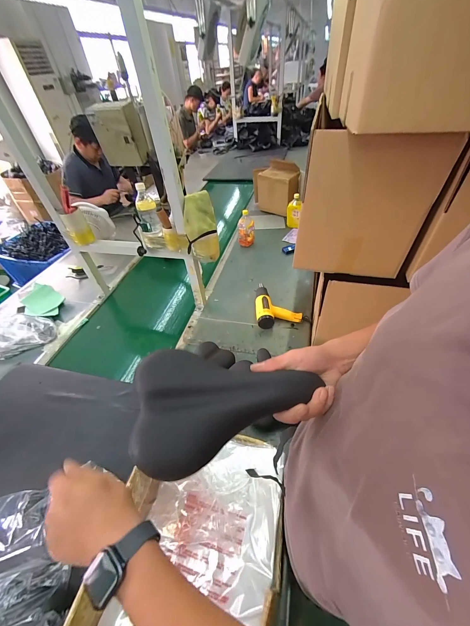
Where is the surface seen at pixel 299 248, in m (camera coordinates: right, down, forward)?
(0.192, -0.190, 0.749)

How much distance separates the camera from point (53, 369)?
0.951 m

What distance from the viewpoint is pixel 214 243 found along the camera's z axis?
0.996 metres

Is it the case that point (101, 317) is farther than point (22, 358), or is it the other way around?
point (101, 317)

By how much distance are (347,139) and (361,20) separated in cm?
24.6

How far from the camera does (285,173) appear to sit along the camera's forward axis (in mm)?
1679

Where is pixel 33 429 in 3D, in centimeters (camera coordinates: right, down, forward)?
(-66.6, 39.2, 83.4)

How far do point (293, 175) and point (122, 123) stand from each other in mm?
1100

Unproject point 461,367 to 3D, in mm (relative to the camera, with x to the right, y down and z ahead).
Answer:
(156, 38, 165)

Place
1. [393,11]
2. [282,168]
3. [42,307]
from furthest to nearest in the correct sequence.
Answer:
[282,168], [42,307], [393,11]

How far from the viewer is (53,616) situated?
0.474 meters

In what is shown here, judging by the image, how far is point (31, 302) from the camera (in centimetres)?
123.7

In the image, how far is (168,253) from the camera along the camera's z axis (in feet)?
3.403

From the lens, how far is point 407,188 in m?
0.611

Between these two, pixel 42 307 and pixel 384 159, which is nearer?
pixel 384 159

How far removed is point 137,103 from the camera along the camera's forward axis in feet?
5.574

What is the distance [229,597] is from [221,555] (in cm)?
6.8

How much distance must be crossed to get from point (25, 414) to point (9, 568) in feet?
1.433

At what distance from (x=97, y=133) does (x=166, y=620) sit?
2226 mm

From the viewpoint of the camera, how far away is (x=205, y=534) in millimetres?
543

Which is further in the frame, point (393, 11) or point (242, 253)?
point (242, 253)

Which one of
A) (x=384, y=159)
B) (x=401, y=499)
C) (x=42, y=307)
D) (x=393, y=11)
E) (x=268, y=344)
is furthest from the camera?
(x=42, y=307)

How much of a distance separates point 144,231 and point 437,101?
2.862 feet
